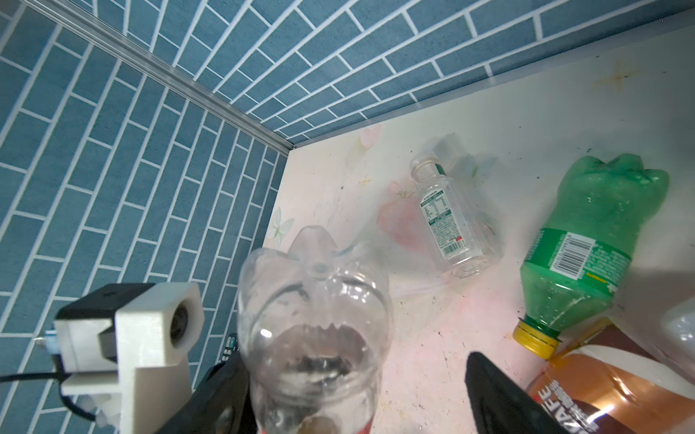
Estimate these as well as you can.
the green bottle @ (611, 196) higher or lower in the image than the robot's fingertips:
higher
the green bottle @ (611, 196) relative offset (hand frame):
20.3 centimetres to the right, 2.3 centimetres up, 11.6 centimetres forward
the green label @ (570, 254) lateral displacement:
16.9 centimetres to the right
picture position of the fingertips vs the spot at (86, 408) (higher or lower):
higher
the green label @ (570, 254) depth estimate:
18.8 centimetres
